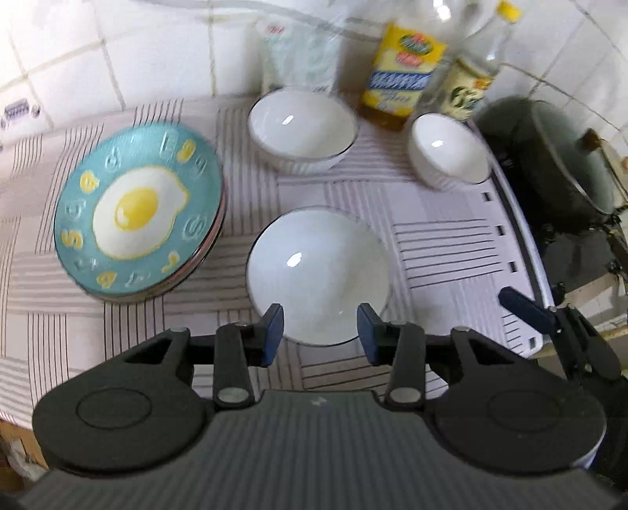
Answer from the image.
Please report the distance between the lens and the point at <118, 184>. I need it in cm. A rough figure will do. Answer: 27 cm.
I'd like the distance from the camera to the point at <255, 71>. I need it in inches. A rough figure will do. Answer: 14 in.
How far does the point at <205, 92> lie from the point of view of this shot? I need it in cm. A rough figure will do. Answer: 36 cm.
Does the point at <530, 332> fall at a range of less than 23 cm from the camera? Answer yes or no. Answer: No.
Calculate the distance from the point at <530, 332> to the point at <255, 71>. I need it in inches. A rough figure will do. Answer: 21 in.
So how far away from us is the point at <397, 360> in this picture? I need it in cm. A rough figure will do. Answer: 8 cm.
